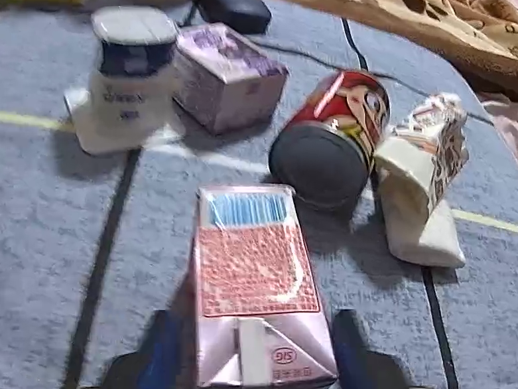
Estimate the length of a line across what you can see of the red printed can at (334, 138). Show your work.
Real size ≈ 4.3 cm
Opposite edges: (291, 118), (372, 156)
Apparent size = √((372 - 291)² + (156 - 118)²) = 89 px
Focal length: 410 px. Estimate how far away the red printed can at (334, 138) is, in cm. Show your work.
Distance from the camera = focal length × real size / apparent size = 410 × 4.3 / 89 = 19.8 cm
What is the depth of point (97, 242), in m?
0.166
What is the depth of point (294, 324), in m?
0.106
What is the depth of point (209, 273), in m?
0.114
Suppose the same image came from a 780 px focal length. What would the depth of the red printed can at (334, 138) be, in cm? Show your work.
Distance from the camera = focal length × real size / apparent size = 780 × 4.3 / 89 = 37.7 cm
